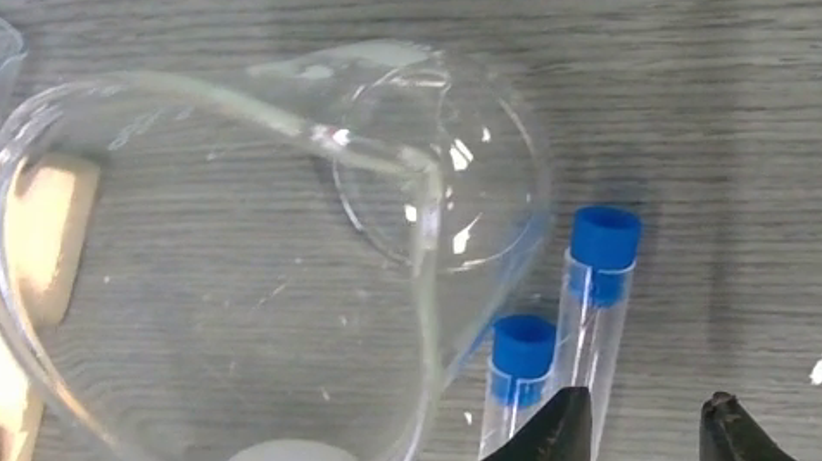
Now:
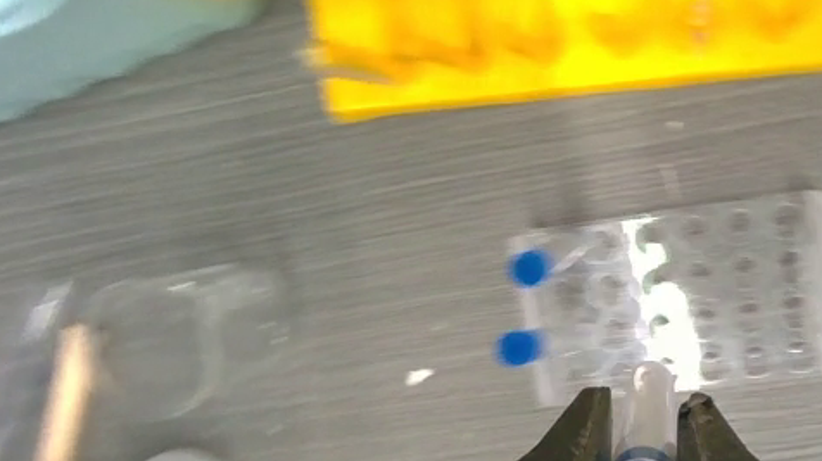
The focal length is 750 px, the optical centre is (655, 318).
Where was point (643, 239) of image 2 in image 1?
out of view
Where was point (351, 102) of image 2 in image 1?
out of view
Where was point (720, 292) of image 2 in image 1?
out of view
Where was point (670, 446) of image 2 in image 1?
moved
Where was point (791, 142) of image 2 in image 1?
out of view
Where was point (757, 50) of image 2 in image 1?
out of view
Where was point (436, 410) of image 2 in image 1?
out of view
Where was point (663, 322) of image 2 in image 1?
out of view
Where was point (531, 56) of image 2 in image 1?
out of view
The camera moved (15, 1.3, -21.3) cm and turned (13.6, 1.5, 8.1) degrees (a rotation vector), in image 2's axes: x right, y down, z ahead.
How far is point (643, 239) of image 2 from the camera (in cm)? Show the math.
Same point in image 1: out of view, so can't triangulate
Depth ≈ 33.9 cm
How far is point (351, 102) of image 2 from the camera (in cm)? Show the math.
Same point in image 1: out of view, so can't triangulate
Depth ≈ 32.1 cm
